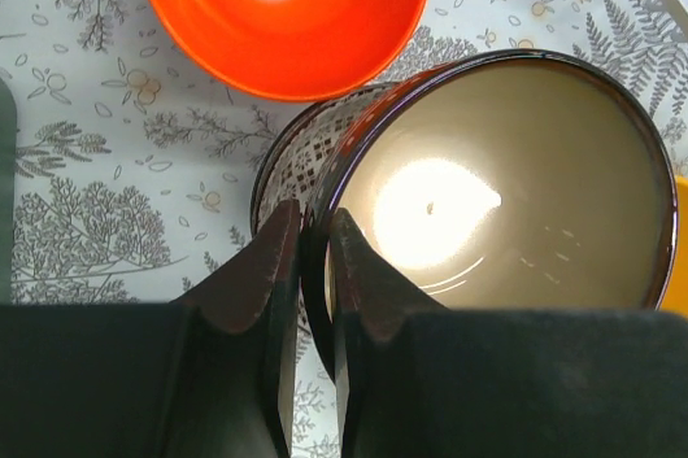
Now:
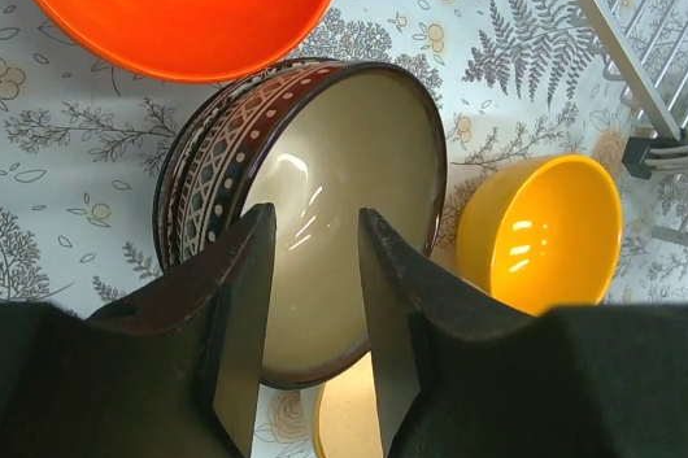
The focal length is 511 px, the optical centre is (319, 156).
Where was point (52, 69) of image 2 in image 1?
[181, 80]
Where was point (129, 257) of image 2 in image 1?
[233, 239]
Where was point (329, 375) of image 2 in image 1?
hidden
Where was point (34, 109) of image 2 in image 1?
[166, 112]
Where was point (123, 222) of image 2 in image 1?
[230, 209]
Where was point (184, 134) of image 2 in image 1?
[281, 139]
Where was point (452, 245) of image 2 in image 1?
hidden
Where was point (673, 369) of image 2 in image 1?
on the gripper
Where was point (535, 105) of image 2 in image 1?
hidden
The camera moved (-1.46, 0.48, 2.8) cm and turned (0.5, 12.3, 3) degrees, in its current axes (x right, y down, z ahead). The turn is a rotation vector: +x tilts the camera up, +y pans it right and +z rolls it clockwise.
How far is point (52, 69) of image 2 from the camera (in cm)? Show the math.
Same point in image 1: (181, 80)
Lens distortion: small
Without the rotation = (181, 80) rotated by (-0.5, -12.3, -3) degrees = (50, 89)
Parallax in y = 89 − 69 = 20 px
Pixels from centre = 89 − 156 = -67 px
Depth = (focal length × move down − pixels from centre × move ahead) / parallax = (511 × 0.48 − (-67) × 2.8) / 20 = (245.28 − (-187.6)) / 20 = 432.88 / 20 = 21.6 cm
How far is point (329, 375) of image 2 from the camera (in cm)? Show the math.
Same point in image 1: hidden, so can't triangulate
Depth ≈ 18.1 cm
